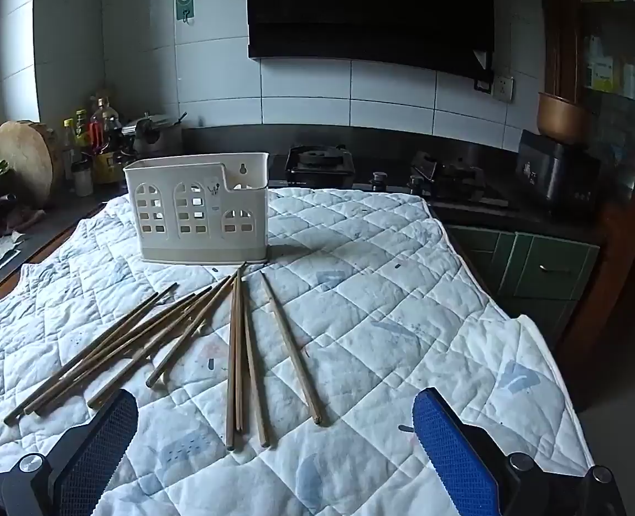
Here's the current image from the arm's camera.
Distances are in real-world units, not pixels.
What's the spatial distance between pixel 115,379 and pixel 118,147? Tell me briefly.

Roughly 89.3 cm in a straight line.

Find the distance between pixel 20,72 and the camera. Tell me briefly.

65.7 cm.

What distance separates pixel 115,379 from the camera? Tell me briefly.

Roughly 25.4 cm from the viewpoint.

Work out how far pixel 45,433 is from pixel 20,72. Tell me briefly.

Roughly 114.6 cm in a straight line.

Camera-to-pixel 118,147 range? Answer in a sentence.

That's 88.9 cm.

